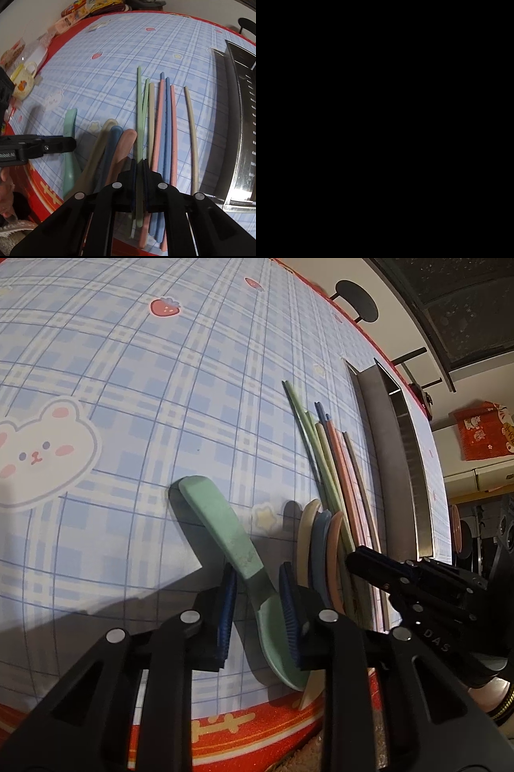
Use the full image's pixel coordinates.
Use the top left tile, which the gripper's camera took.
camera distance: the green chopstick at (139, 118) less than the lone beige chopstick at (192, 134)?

no

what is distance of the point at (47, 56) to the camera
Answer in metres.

roughly 0.340 metres

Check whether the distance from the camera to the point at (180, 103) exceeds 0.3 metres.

no

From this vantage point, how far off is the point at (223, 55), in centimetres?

roughly 16.5 centimetres

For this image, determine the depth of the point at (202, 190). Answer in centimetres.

roughly 10.7 centimetres

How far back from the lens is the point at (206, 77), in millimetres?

roughly 155 millimetres

